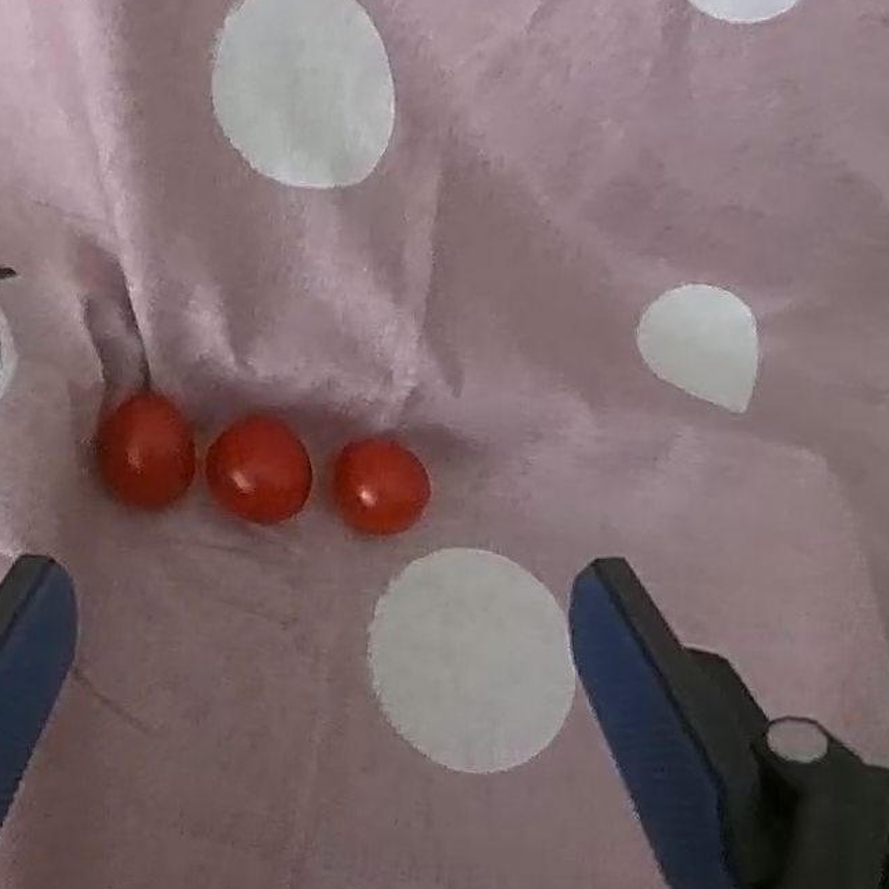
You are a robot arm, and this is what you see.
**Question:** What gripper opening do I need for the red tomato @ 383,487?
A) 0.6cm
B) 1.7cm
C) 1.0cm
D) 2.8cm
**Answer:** D

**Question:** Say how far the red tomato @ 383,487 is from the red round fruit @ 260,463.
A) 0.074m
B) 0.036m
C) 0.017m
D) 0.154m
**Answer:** B

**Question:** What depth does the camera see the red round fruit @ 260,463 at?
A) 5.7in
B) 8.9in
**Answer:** B

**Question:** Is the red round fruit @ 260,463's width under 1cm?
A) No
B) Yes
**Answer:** A

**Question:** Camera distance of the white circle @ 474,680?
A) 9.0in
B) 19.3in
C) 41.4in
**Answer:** A

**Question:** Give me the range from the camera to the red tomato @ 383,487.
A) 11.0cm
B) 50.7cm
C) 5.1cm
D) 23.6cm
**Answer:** D

